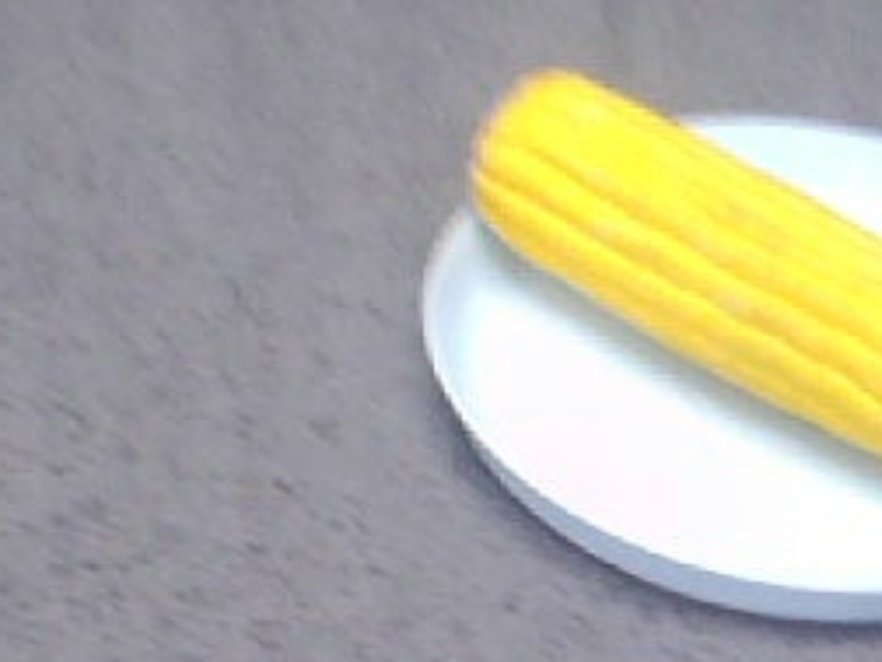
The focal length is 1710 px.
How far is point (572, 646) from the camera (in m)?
0.37
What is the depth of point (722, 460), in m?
0.41
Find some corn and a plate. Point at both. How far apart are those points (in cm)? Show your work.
Corn: at (715, 257), depth ≈ 40.1 cm
Plate: at (670, 474), depth ≈ 40.6 cm
Difference across the image ≈ 5.2 cm
Depth difference = 40.6 - 40.1 = 0.5 cm
Straight-line distance = √(difference across the image² + depth difference²) = √(5.2² + 0.5²) = 5.2 cm
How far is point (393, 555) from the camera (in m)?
0.39
